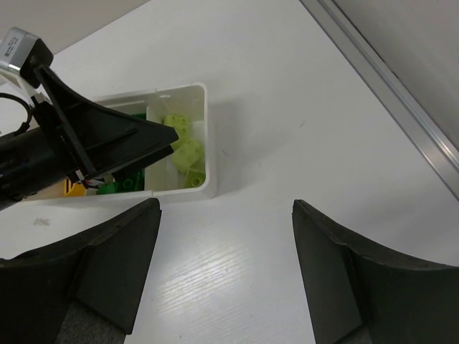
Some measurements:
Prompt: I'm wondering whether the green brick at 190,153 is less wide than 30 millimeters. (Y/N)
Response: N

